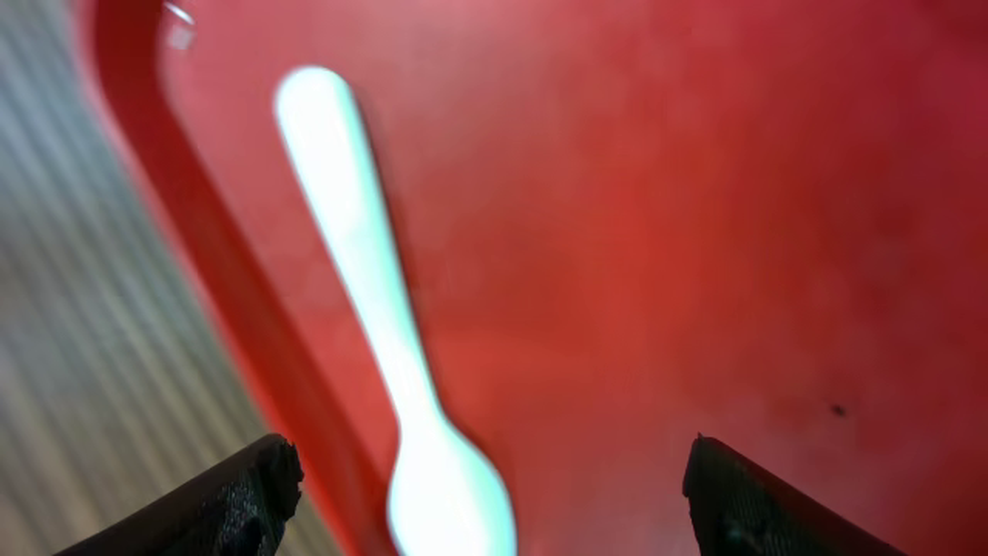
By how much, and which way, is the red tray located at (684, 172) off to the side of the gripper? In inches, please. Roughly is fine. right by 2
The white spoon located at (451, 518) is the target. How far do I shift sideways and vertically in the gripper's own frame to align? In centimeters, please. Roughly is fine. left by 1 / down by 6
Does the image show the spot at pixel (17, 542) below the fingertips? yes
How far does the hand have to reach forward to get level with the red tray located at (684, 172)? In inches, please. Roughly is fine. 3
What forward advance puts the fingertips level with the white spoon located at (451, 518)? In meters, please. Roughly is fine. 0.03
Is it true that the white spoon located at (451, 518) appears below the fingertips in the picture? yes
